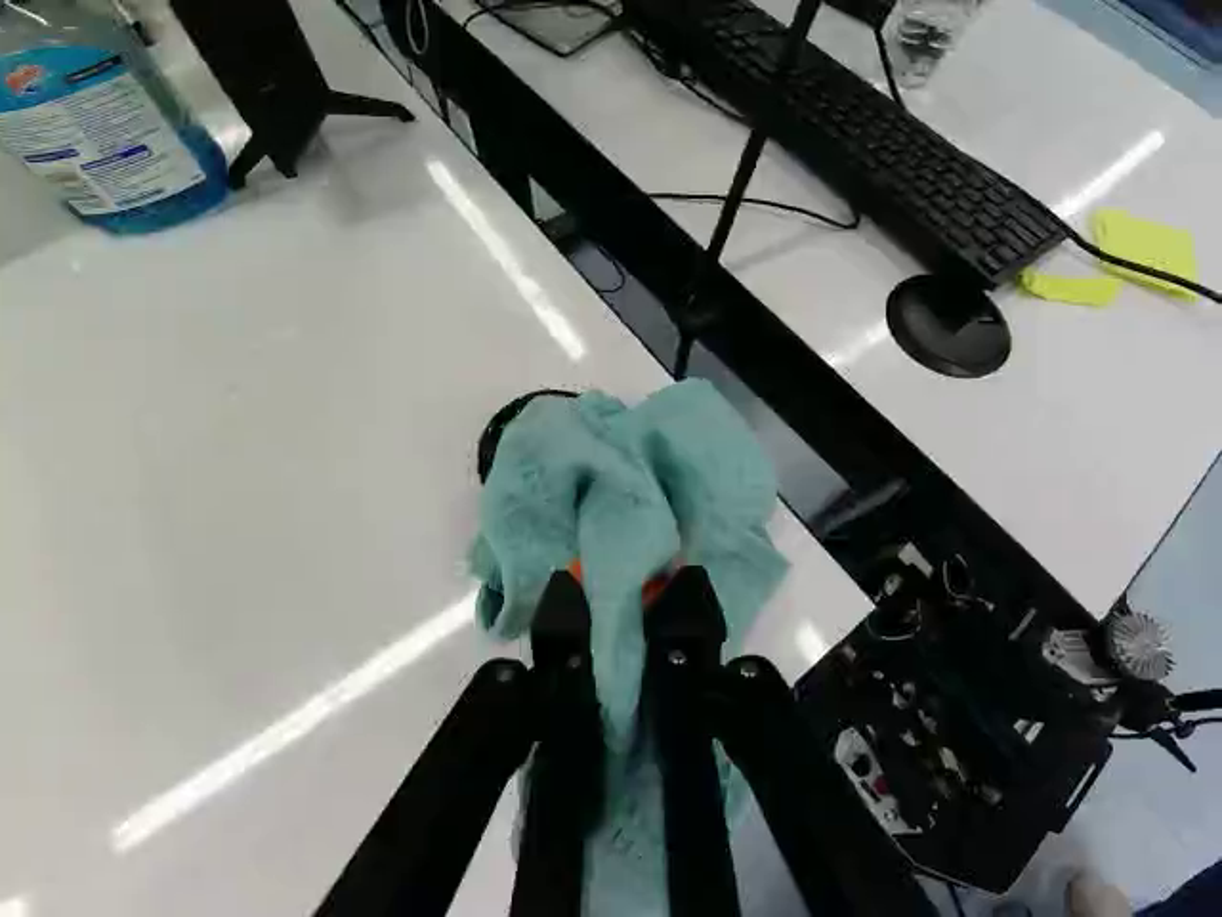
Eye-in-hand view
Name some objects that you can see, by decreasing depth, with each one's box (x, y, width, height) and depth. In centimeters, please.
- yellow sticky note: [1020, 269, 101, 39], 34.1 cm
- black computer keyboard: [624, 0, 441, 288], 32.4 cm
- black computer mouse: [886, 275, 126, 103], 32.1 cm
- black stand: [172, 0, 242, 189], 25.7 cm

